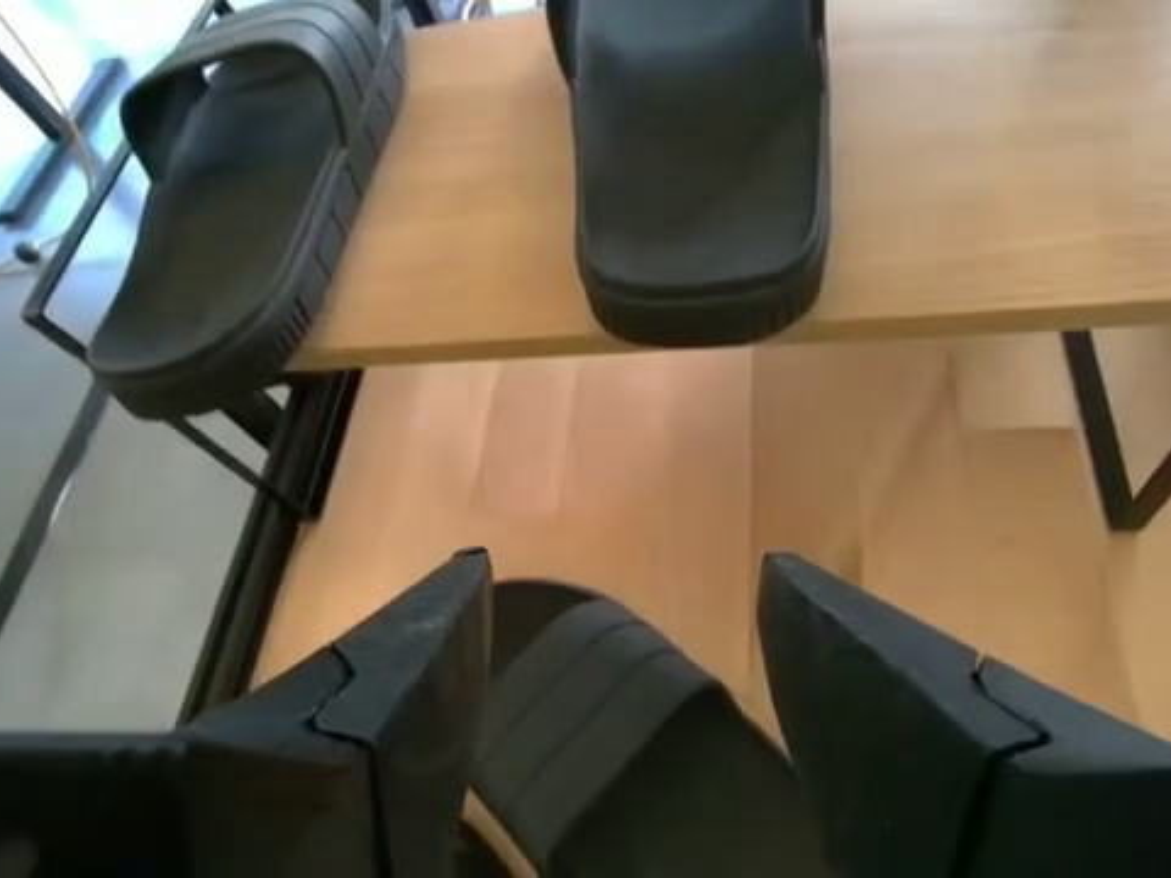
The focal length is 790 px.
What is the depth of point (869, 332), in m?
0.246
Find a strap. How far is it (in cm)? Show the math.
Pixel: (586, 696)
Edge pixels: (488, 804), (657, 632)
Span in the image = √((657 - 488)² + (804 - 632)²) = 241 px
True span ≈ 9.1 cm
Distance = focal length × true span / span in the image = 790 × 9.1 / 241 = 29.8 cm
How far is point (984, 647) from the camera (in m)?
0.313
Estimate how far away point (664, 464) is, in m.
0.394
